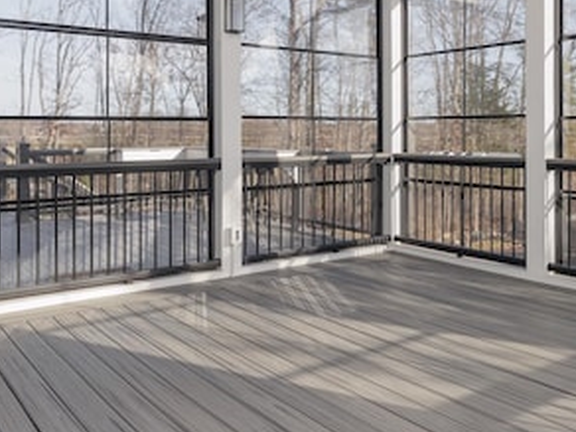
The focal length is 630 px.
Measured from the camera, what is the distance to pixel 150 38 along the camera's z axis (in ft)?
15.5

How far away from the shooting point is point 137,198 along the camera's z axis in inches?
190

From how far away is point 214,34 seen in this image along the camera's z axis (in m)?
4.93

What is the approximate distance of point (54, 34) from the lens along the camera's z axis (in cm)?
436

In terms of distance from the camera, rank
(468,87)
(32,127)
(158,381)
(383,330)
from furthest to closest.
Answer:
(468,87) > (32,127) > (383,330) > (158,381)

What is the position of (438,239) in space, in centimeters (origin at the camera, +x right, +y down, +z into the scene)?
(139, 21, 572)

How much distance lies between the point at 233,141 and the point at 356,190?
4.79 ft

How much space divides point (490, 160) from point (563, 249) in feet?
2.99

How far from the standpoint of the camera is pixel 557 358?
308 centimetres

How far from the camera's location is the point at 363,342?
3478 mm

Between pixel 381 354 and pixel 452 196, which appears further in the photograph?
pixel 452 196

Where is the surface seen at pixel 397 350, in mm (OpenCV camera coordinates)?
(580, 687, 3330)

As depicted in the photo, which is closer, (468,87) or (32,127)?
(32,127)

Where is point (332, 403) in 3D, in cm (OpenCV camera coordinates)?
(20, 77, 273)

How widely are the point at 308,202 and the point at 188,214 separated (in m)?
1.12

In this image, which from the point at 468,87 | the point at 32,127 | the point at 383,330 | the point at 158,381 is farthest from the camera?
the point at 468,87

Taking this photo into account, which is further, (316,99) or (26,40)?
(316,99)

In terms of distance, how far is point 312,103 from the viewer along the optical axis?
18.1ft

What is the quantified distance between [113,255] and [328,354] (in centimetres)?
212

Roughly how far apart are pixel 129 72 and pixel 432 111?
2.62 m

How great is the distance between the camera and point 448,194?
5583 millimetres

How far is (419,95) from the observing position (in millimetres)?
5736

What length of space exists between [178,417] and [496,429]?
1.24 meters
